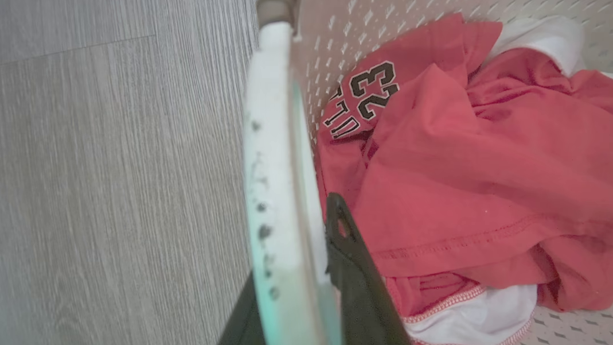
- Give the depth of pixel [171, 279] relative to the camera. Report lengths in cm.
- Roughly 23.8 centimetres.
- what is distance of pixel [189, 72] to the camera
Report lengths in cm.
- 23.7 centimetres.
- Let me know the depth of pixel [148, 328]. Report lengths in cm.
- Roughly 23.9 centimetres from the viewpoint.
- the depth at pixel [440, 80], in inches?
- 5.6 inches or so.
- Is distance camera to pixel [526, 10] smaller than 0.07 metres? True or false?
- false
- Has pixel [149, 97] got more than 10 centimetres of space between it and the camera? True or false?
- true
